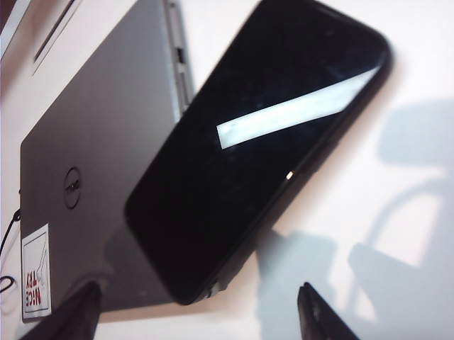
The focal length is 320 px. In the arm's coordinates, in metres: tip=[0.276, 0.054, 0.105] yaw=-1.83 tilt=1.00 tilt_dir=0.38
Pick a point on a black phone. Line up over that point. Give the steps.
Black phone: at (301, 67)
Where the gripper would land: (324, 273)
Gap right in the picture: about 0.000 m
Gap up in the picture: about 0.098 m
Picture right, in the arm's axes = (cos(yaw), sin(yaw)) = (cos(-1.83), sin(-1.83)) = (-0.256, -0.967)
Picture up, in the arm's axes = (-sin(yaw), cos(yaw)) = (0.967, -0.256)
Move = gap right * picture right + gap up * picture up = 0.000 * (-0.256, -0.967) + 0.098 * (0.967, -0.256) = (0.095, -0.025) m
Target = tip + move = (0.276, 0.054) + (0.095, -0.025) = (0.371, 0.029) m
Distance to move = sqrt(0.095^2 + (-0.025)^2) = 0.098 m
Lined up already (within 0.02 m)? 0.098 >= 0.02, so no
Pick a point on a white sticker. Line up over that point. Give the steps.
White sticker: at (37, 304)
Where the gripper would land: (324, 273)
Gap right in the picture: about -0.328 m
Gap up in the picture: about -0.063 m
Picture right, in the arm's axes = (cos(yaw), sin(yaw)) = (cos(-1.83), sin(-1.83)) = (-0.256, -0.967)
Picture up, in the arm's axes = (-sin(yaw), cos(yaw)) = (0.967, -0.256)
Move = gap right * picture right + gap up * picture up = -0.328 * (-0.256, -0.967) + (-0.063) * (0.967, -0.256) = (0.023, 0.333) m
Target = tip + move = (0.276, 0.054) + (0.023, 0.333) = (0.299, 0.387) m
Distance to move = sqrt(0.023^2 + 0.333^2) = 0.334 m
Lined up already (within 0.02 m)? 0.334 >= 0.02, so no
